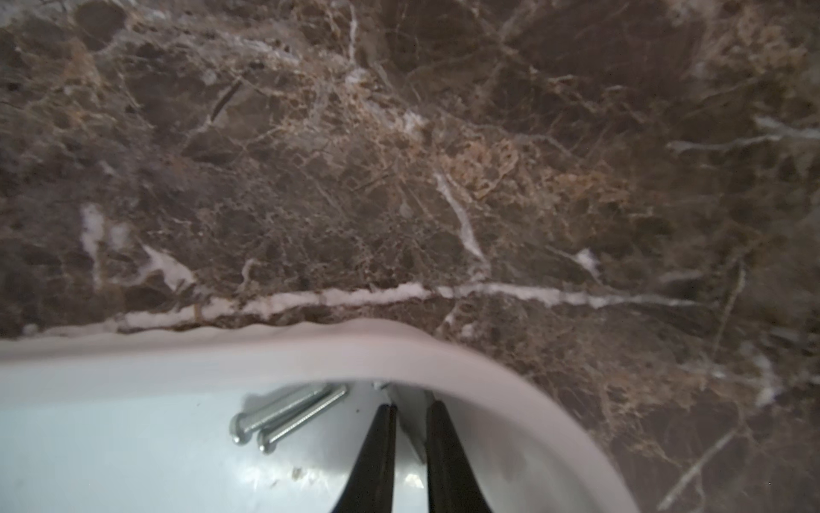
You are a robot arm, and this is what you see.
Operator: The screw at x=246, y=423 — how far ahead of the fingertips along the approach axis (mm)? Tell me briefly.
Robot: About 6 mm, forward only.
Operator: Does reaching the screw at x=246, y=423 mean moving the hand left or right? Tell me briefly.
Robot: Left, I think.
